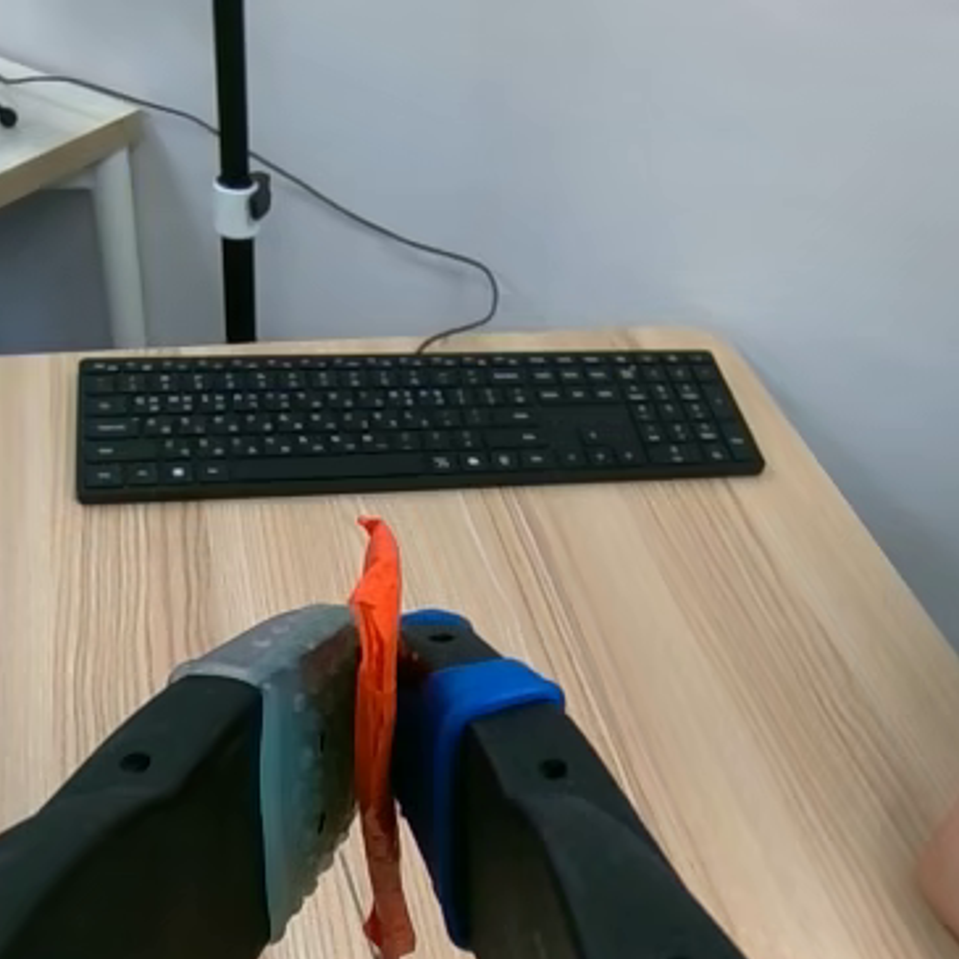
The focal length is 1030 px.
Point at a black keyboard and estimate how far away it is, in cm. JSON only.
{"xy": [224, 426], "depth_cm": 60.4}
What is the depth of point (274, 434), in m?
0.606
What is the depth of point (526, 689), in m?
0.103
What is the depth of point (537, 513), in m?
0.612
